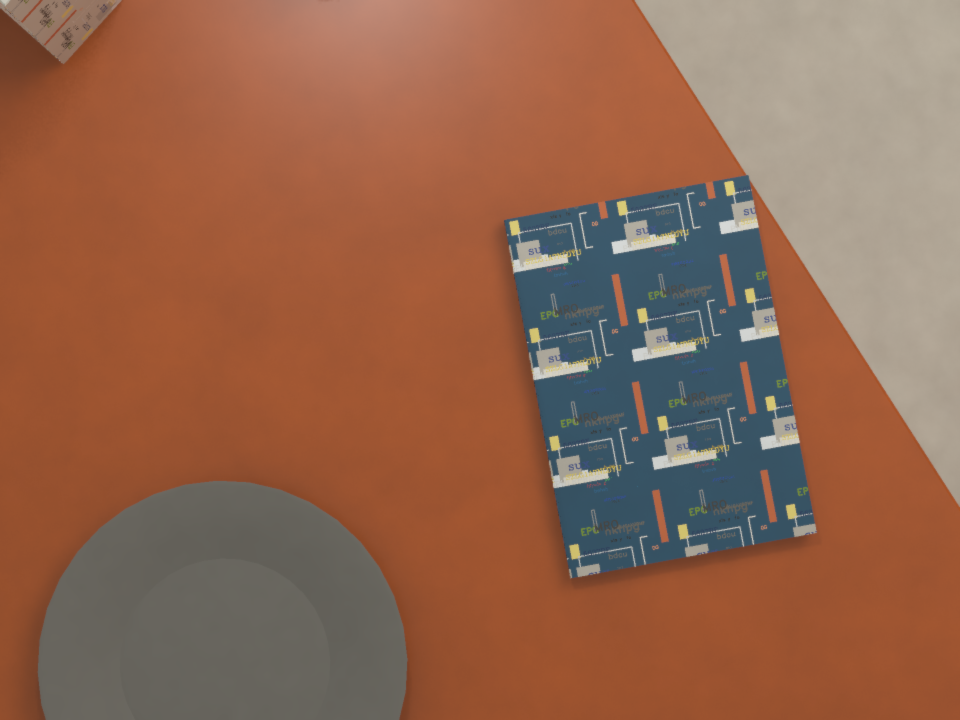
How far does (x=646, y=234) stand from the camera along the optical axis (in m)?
1.680

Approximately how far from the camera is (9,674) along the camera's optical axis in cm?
167.8

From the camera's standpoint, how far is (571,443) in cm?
167.4

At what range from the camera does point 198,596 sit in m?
1.676

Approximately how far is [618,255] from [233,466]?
0.951 feet

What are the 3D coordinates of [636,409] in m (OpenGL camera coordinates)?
(0.103, -0.033, -1.675)

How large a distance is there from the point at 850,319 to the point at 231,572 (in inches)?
37.10

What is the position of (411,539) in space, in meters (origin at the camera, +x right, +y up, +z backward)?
(-0.045, -0.118, -1.682)

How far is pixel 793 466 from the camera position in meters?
1.673

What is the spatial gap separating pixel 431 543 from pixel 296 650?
11.3cm

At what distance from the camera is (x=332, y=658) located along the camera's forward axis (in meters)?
1.673

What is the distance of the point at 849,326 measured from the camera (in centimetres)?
244.3

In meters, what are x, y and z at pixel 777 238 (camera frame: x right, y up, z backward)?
(0.197, 0.081, -1.691)

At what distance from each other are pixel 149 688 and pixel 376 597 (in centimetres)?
16.2

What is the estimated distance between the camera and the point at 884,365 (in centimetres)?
244.1

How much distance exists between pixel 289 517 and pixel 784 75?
0.968 metres

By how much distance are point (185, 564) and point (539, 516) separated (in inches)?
9.26

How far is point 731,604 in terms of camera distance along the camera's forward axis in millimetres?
1679
